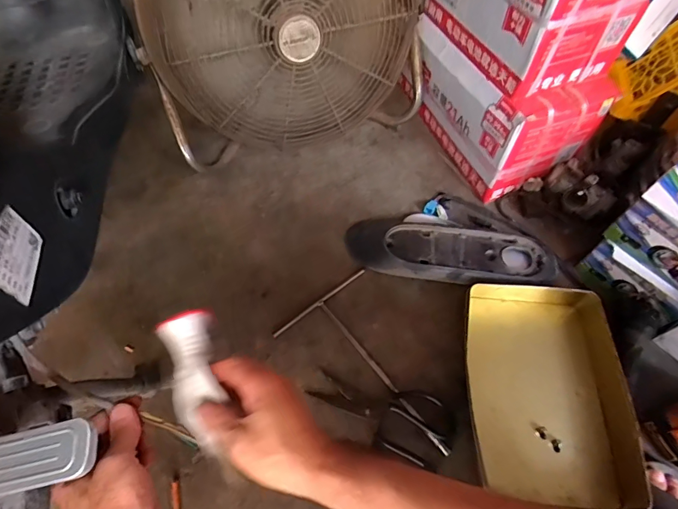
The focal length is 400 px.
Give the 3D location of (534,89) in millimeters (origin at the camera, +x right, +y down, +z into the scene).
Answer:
(323, -272, 665)

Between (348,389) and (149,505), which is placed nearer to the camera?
(149,505)

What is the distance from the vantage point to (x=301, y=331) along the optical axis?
0.668m

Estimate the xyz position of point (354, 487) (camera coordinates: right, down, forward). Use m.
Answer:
(0.011, 0.170, 0.293)

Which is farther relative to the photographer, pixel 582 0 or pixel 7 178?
pixel 582 0

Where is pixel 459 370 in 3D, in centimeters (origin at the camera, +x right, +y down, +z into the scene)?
(18.9, 18.1, 62.8)

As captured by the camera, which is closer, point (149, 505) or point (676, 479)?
point (149, 505)

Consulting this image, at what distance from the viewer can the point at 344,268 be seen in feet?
2.386

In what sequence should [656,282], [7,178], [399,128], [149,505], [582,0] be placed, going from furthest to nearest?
[399,128], [656,282], [582,0], [7,178], [149,505]

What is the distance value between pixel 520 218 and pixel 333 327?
0.426 metres

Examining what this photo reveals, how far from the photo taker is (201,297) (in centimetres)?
70.5

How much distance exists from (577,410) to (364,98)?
2.104 ft

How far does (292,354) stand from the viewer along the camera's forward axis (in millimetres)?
652

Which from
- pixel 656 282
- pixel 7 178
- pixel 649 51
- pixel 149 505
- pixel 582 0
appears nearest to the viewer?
pixel 149 505

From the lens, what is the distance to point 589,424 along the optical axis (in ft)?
1.961

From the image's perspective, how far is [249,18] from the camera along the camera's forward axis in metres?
0.608

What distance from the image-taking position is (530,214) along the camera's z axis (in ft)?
2.584

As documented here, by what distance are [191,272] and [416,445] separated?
47.5 centimetres

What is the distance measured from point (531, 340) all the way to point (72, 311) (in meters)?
0.779

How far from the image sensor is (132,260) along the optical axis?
2.465 ft

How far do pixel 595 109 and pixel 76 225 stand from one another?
2.662 ft

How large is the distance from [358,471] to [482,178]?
650 millimetres

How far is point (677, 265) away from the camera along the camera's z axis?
0.580 meters
